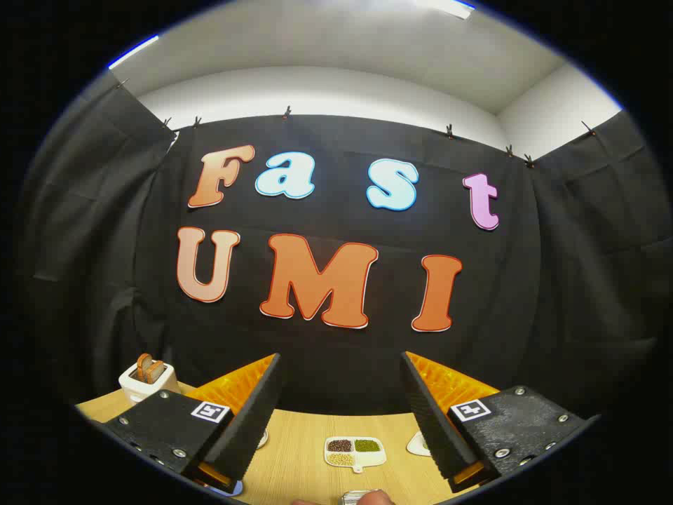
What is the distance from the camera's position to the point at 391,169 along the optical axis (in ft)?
2.45

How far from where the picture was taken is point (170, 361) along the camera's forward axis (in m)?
0.71

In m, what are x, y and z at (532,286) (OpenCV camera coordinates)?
(0.793, 0.148, 0.671)

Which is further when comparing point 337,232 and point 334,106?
point 334,106

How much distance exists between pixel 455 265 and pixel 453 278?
49 millimetres

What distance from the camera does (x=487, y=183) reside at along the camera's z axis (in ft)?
2.41

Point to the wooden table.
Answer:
(295, 441)

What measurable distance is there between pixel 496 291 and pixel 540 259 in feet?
0.99

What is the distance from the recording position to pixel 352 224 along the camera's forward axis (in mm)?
724

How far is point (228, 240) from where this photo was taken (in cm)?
74.2

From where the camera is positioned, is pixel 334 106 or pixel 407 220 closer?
pixel 407 220

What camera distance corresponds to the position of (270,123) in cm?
81.5

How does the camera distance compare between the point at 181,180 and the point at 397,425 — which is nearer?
the point at 397,425

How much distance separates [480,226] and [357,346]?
646mm

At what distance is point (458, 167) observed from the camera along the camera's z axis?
29.44 inches

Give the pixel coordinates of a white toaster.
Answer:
(147, 379)

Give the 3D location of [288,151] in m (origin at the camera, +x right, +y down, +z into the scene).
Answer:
(-0.184, -0.443, 0.785)

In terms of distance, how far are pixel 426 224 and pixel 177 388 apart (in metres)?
1.01

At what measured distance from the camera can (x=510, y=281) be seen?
0.68m
